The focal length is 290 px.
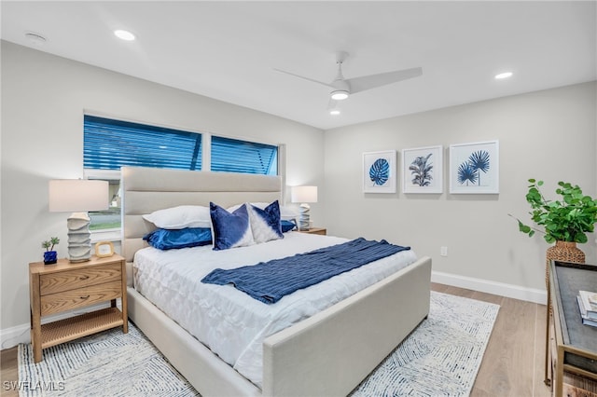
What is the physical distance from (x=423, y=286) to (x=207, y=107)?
3.13m

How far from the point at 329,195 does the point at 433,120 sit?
6.81ft

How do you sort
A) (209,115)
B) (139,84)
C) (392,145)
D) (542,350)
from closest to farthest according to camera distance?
(542,350) → (139,84) → (209,115) → (392,145)

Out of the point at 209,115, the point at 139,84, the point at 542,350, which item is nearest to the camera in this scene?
the point at 542,350

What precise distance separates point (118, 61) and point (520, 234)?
465cm

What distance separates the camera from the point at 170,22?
2021 mm

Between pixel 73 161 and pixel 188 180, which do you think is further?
pixel 188 180

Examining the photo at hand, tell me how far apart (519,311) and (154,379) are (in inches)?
137

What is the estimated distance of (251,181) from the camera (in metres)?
3.86

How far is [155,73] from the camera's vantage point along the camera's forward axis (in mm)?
2865

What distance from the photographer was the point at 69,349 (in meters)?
2.25

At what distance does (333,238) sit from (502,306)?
201cm

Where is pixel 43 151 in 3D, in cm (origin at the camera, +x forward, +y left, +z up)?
(245, 217, 40)

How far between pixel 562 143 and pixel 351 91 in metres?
2.58

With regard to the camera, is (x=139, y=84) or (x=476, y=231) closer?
(x=139, y=84)

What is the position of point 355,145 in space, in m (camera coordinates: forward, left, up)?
(4.88, -0.97, 0.89)

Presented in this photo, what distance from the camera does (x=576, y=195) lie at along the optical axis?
109 inches

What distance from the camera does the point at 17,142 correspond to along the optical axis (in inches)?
91.7

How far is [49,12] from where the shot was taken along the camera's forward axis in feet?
6.33

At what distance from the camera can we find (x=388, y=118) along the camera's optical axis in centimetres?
449

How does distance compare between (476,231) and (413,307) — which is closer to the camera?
(413,307)

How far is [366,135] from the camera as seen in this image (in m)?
4.75

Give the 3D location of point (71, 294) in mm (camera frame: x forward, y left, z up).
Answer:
(2211, 1745, -735)
